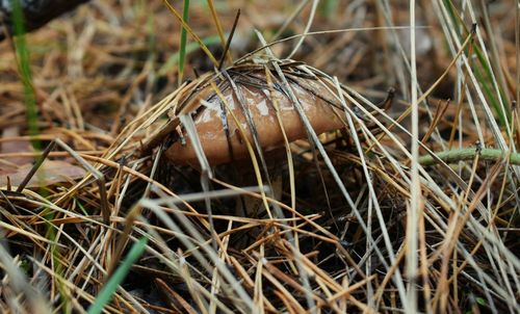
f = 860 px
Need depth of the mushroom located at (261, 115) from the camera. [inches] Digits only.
12.8
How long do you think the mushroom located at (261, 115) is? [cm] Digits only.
6.7
